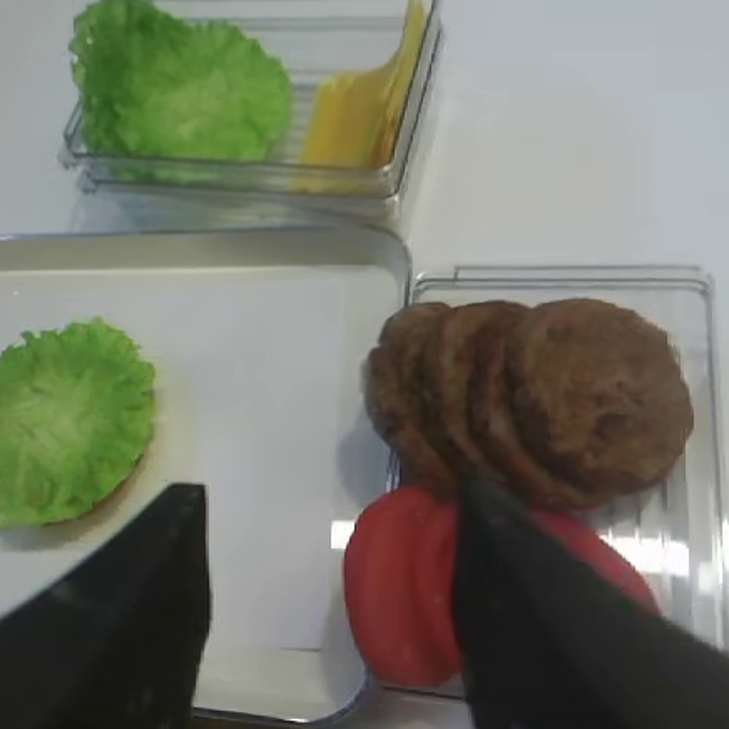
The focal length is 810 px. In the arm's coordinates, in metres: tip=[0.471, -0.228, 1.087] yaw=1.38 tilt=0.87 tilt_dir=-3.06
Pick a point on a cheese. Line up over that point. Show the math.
Cheese: pixel (351, 111)
Where the gripper would land: (511, 693)
Gap right in the picture ≈ -0.055 m
Gap up in the picture ≈ 0.302 m
Picture right, in the arm's axes = (cos(yaw), sin(yaw)) = (cos(1.38), sin(1.38)) = (0.190, 0.982)
Picture up, in the arm's axes = (-sin(yaw), cos(yaw)) = (-0.982, 0.190)
Move = gap right × picture right + gap up × picture up = -0.055 × (0.190, 0.982) + 0.302 × (-0.982, 0.190) = (-0.307, 0.003) m
New position = tip + move = (0.471, -0.228) + (-0.307, 0.003) = (0.164, -0.225) m
Length of the move = √((-0.307)² + 0.003²) = 0.307 m
Lined up before the move (within 0.02 m)? 0.307 ≥ 0.02, so no
